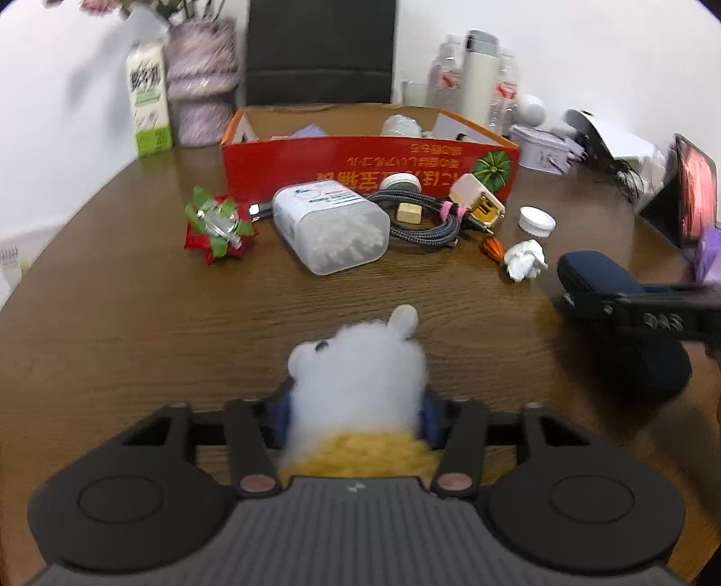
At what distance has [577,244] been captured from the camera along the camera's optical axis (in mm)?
310

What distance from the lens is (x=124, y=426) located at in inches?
5.51

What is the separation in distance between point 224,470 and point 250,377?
0.06 meters

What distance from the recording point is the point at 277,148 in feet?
0.89

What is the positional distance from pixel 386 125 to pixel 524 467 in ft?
1.55

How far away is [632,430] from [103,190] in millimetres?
649

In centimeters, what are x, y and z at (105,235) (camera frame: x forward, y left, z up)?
(28.2, 27.1, 7.2)

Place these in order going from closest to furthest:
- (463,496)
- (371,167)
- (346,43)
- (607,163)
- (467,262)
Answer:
(463,496), (467,262), (371,167), (346,43), (607,163)

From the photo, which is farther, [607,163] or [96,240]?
[607,163]

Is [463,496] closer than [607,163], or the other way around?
[463,496]

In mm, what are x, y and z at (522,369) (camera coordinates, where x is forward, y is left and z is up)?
(184, -100, -41)

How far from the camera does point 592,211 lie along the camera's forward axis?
15.68 inches

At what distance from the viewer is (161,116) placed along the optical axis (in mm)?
468

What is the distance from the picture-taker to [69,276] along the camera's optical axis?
0.755ft

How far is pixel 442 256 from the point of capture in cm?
26.8

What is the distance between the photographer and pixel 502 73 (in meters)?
0.54

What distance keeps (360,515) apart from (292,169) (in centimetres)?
29.2

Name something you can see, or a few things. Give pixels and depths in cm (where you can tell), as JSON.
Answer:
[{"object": "white wall", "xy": [563, 45]}, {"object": "brown wood-grain table", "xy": [134, 325], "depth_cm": 19.4}, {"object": "black chair", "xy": [321, 49], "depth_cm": 43.8}]
